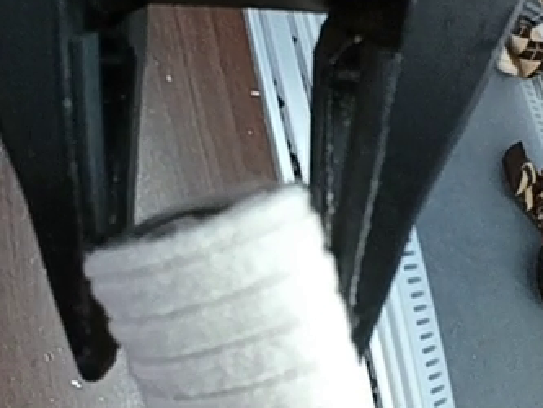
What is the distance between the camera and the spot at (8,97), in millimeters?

Approx. 63 millimeters.

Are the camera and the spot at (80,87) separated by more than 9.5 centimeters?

No.

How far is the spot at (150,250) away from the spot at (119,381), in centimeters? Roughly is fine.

Approx. 23 centimeters.

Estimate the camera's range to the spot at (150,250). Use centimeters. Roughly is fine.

Approx. 6 centimeters.

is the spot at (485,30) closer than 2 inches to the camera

No.

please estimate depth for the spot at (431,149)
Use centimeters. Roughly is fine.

Approx. 7 centimeters.

